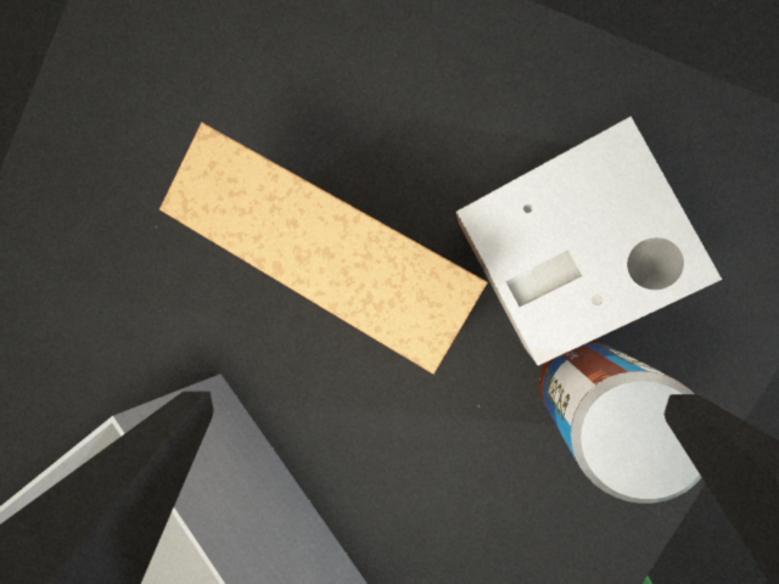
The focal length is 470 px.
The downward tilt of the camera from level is 80 degrees.
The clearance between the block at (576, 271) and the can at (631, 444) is 10 mm.
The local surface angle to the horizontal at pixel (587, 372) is 90 degrees.
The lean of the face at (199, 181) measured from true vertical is 90 degrees.
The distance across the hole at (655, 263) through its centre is 30 mm.
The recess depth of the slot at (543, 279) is 13 mm.
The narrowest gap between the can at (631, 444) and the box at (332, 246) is 71 mm.
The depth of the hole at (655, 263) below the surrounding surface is 48 mm.
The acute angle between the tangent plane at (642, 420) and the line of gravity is 90 degrees.
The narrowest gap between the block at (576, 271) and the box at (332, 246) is 5 mm.
